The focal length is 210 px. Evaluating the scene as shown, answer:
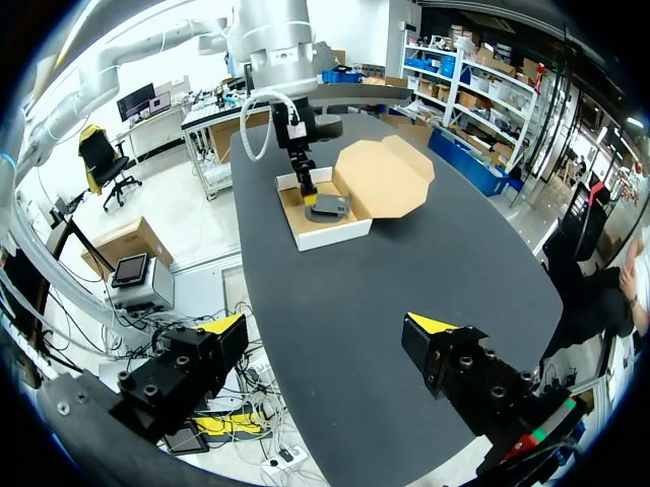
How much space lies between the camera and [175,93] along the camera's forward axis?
1.911 m

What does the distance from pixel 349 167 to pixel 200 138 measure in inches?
102.70

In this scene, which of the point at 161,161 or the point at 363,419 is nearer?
the point at 363,419

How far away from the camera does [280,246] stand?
0.394m

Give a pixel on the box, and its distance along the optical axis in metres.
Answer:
[327, 230], 0.373 metres

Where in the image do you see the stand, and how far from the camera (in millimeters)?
(331, 206), 425 millimeters

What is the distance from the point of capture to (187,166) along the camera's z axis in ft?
6.757

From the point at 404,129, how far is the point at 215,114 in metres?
1.754

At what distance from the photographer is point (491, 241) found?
0.417 metres

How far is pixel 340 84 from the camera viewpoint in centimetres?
164.3

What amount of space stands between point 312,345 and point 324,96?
7.124ft

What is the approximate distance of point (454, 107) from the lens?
210.4 centimetres

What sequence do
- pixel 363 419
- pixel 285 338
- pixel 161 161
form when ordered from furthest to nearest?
pixel 161 161 > pixel 285 338 > pixel 363 419

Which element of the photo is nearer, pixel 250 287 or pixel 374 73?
pixel 250 287

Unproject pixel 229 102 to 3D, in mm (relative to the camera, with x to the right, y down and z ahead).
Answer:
(-766, -1102, 1278)

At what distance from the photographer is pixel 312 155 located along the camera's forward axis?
2.032ft

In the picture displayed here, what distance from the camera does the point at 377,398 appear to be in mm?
231

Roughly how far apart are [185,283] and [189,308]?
0.177 meters

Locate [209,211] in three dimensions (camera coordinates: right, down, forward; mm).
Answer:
(-961, -265, 1556)
